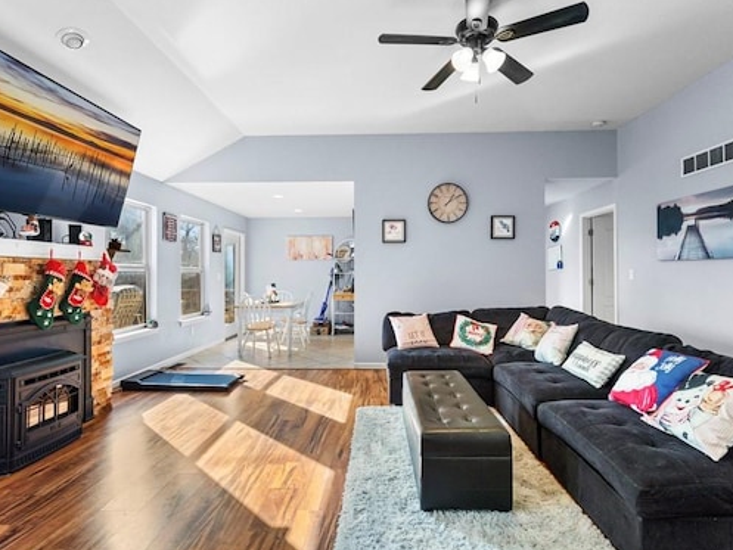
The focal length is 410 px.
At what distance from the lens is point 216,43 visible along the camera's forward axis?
2892 mm

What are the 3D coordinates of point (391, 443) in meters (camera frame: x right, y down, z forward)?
(0.17, 1.17, 2.91)

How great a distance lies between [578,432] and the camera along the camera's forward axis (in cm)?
212

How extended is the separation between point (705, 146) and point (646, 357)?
233cm

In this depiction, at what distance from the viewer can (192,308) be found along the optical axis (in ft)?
20.3

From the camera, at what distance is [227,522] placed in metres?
2.06

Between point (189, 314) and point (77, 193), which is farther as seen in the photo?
point (189, 314)

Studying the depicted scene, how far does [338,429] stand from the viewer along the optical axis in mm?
3213

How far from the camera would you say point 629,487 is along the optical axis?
5.53 feet

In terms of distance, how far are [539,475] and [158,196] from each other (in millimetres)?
4850

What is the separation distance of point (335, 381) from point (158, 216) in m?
2.91

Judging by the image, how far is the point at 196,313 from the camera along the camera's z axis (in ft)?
20.7

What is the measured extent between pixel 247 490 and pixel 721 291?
3.92m

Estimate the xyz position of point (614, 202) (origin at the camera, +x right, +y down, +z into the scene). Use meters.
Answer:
(3.08, -0.90, 5.15)

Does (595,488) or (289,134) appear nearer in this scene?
(595,488)

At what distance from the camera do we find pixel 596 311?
6090 millimetres

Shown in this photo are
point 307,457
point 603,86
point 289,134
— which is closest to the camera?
point 307,457

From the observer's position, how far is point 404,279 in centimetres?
503

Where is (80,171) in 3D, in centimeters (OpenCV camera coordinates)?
(-217, -78, 313)

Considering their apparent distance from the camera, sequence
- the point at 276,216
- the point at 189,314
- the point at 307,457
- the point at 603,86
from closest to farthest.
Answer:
the point at 307,457 → the point at 603,86 → the point at 189,314 → the point at 276,216

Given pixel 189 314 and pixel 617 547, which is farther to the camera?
pixel 189 314

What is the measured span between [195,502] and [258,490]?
332 millimetres

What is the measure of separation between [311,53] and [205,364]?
12.8 feet
